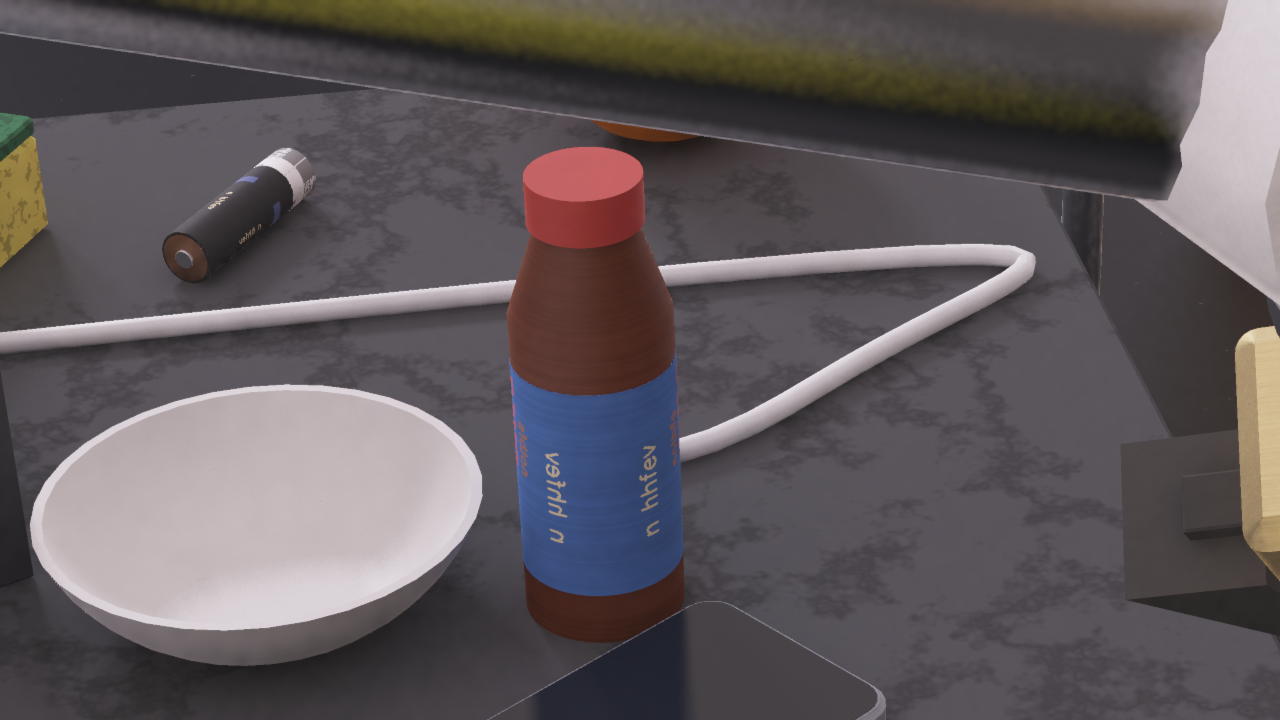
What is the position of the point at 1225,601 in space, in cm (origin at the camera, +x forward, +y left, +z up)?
(60.9, -11.3, -4.7)

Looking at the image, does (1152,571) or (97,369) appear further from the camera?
(97,369)

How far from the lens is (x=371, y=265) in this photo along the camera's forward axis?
40.06 inches

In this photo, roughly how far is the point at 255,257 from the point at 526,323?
0.828 ft

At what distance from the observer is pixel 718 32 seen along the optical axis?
394 millimetres

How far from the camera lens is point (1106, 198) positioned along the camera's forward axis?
2.861 m

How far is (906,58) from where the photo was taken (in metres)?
0.399

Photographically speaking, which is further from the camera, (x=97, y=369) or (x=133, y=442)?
(x=97, y=369)

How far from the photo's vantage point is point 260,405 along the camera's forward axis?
88.8cm

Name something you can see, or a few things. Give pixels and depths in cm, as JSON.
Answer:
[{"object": "bowl", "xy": [258, 521], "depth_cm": 88.1}]

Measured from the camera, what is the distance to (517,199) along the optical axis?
1.054 m

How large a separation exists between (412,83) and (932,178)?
2.189 feet

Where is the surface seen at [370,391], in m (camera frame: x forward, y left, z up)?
(0.949, 0.081, -0.009)

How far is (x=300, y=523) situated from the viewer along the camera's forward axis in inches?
34.64

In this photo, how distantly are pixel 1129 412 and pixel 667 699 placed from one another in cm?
19.8

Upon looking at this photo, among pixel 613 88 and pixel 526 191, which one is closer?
pixel 613 88

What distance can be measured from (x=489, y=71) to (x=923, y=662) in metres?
0.447

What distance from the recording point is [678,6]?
0.392 meters
